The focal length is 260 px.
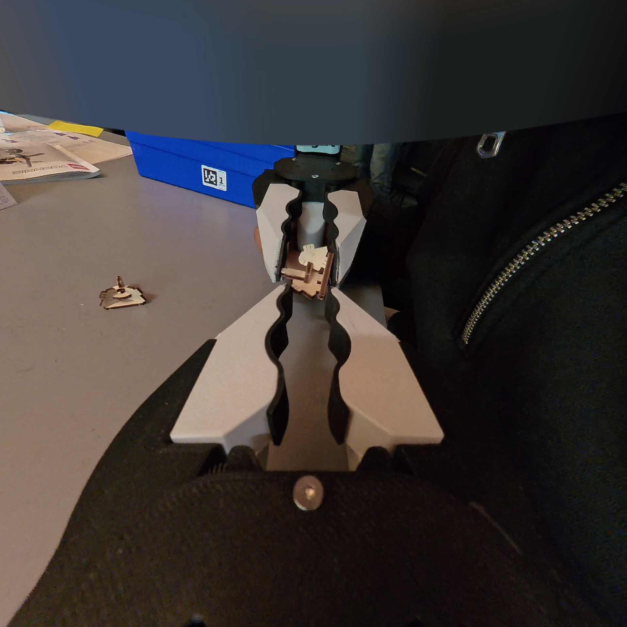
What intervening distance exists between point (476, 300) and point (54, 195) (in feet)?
1.603

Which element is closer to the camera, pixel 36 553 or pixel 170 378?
pixel 170 378

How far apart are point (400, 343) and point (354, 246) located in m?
0.090

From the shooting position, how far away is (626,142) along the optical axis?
0.106 metres

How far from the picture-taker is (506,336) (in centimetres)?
13.7

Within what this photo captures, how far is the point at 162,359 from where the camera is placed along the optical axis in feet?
0.653

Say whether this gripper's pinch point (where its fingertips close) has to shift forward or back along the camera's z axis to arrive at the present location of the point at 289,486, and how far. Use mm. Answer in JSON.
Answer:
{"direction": "back", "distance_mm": 102}

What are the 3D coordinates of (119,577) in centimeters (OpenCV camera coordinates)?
(-3.0, 4.0, 4.0)

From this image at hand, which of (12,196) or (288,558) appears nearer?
(288,558)

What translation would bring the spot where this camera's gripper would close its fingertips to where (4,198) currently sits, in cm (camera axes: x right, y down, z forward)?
(-34.5, -11.4, 14.1)

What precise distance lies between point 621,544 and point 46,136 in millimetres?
814

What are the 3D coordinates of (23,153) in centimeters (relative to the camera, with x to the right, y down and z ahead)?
(-42.6, -23.5, 38.5)

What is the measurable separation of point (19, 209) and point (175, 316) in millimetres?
254

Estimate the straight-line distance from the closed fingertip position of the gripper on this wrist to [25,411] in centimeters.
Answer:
18.3

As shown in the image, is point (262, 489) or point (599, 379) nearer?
point (262, 489)

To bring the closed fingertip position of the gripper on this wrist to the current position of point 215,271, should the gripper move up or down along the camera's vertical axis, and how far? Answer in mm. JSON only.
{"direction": "up", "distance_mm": 33}

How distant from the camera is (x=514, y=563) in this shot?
0.042 m

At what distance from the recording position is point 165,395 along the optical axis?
7.4cm

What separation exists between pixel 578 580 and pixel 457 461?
0.098m

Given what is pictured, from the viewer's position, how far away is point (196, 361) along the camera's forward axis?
0.085 meters

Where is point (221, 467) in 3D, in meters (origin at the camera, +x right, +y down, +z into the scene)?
(-0.022, 0.037, 0.062)

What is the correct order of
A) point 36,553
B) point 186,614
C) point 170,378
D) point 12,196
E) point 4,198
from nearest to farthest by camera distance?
point 186,614, point 170,378, point 36,553, point 4,198, point 12,196

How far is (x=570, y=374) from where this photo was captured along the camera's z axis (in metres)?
0.107

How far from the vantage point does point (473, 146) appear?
7.03 inches

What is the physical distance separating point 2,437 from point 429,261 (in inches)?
11.36

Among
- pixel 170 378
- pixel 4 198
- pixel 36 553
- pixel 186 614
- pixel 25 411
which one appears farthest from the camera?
pixel 4 198

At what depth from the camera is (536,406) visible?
11.6 centimetres
